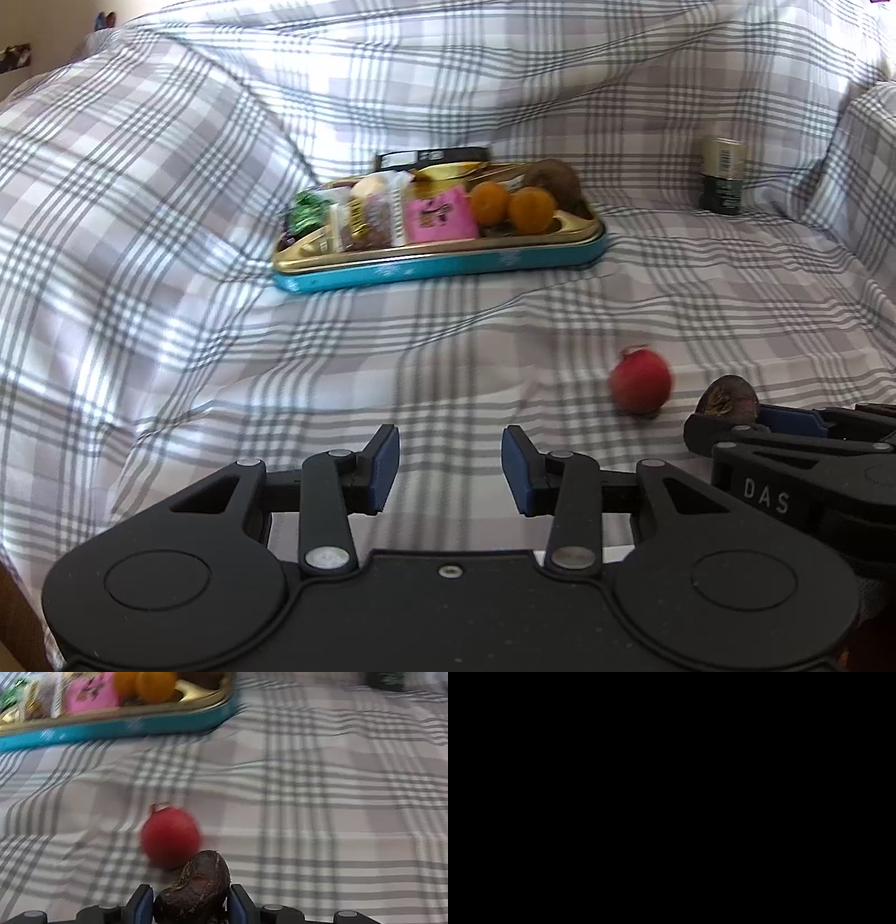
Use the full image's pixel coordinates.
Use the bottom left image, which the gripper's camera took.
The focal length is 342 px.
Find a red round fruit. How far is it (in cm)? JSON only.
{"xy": [170, 836], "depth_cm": 18.1}
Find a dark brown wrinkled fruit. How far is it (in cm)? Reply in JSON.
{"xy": [194, 898], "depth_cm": 12.6}
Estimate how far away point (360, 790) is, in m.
0.225
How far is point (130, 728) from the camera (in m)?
0.308
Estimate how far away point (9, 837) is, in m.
0.235
